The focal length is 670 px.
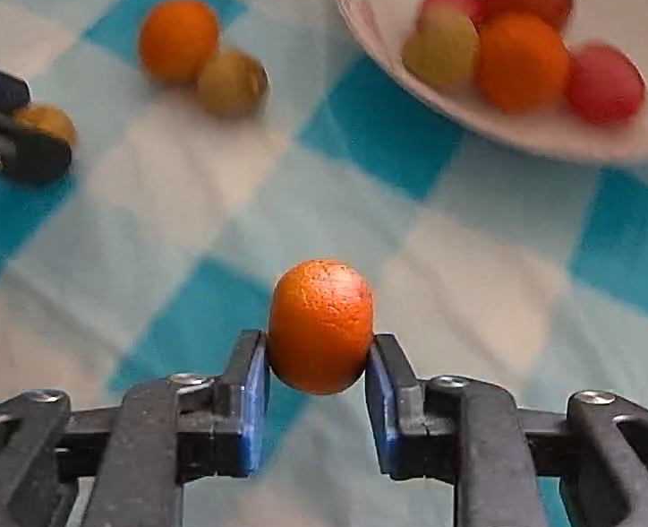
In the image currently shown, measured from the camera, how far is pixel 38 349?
0.635 feet

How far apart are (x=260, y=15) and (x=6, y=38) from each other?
11.3 cm

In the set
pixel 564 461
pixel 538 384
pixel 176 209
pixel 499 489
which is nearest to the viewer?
pixel 499 489

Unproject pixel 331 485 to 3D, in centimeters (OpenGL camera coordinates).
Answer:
(0.2, -6.2, -18.0)

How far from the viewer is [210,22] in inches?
9.25

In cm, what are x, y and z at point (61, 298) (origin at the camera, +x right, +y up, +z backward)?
(-8.4, -1.3, -20.2)

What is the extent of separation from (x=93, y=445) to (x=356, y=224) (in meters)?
0.146

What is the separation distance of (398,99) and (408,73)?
0.027 m

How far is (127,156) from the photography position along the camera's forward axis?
0.230m

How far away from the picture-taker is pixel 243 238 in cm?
21.7

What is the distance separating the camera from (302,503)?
0.580ft

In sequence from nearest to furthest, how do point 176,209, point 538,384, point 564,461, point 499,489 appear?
1. point 499,489
2. point 564,461
3. point 538,384
4. point 176,209

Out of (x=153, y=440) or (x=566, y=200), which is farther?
(x=566, y=200)

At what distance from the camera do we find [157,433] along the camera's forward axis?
0.083 m

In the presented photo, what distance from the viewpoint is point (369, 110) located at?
0.246 m

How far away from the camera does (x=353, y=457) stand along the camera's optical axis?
0.184 meters

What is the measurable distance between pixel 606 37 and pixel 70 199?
231 mm

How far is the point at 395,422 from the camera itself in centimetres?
10.3

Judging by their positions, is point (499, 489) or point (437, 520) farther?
point (437, 520)

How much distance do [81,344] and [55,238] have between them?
0.040 metres

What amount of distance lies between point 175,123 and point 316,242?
0.235 ft

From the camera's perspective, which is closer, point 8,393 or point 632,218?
point 8,393

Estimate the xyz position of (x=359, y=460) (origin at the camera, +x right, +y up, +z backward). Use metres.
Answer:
(0.010, -0.056, -0.184)
